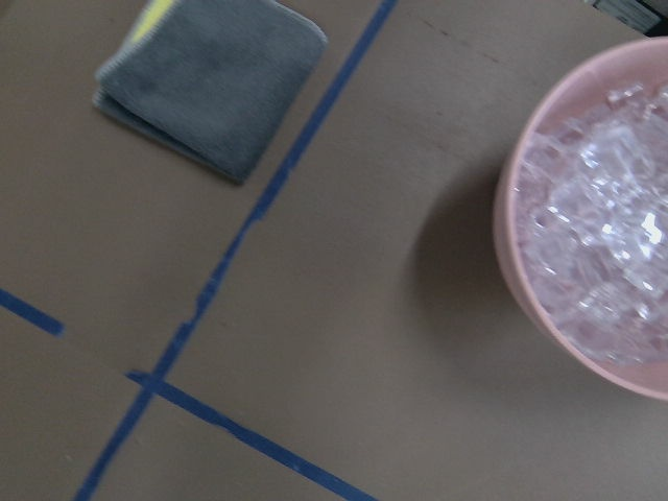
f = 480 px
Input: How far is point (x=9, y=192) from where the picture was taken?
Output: 33.5 cm
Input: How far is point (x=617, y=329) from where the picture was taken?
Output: 28.8 cm
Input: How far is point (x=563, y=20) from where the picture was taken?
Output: 36.9 cm
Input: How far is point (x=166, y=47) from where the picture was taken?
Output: 33.6 cm
